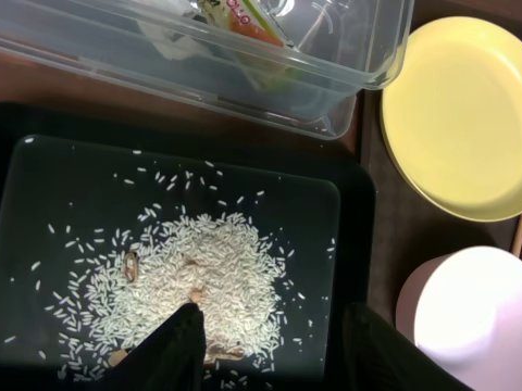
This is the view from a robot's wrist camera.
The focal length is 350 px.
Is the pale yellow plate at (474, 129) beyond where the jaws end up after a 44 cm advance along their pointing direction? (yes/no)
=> no
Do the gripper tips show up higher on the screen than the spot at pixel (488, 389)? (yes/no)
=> yes
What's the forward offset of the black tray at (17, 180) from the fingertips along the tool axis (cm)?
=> 15.3 cm
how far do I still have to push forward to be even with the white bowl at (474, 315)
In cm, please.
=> 15.6 cm
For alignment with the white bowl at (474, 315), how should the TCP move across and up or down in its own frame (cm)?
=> 17.7 cm to the right, 15.4 cm down
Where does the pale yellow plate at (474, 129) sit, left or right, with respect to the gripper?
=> right
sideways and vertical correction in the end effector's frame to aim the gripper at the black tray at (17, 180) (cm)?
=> 17.6 cm to the left, 2.6 cm down
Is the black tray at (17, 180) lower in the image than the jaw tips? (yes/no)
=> no
